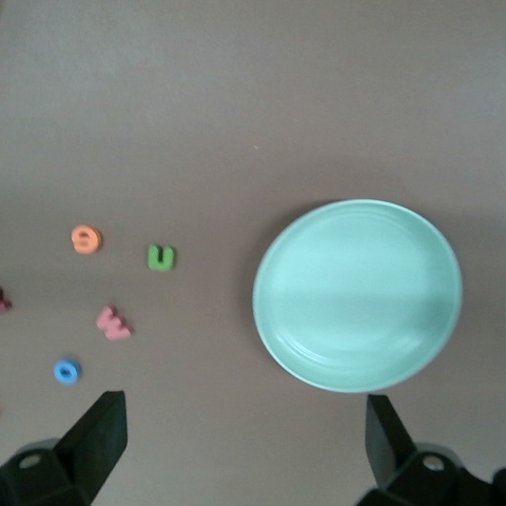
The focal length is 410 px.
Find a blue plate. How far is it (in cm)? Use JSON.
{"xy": [356, 290], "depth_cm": 41.1}
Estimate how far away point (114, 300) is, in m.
0.42
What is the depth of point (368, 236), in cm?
39.4
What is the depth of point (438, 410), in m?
0.46
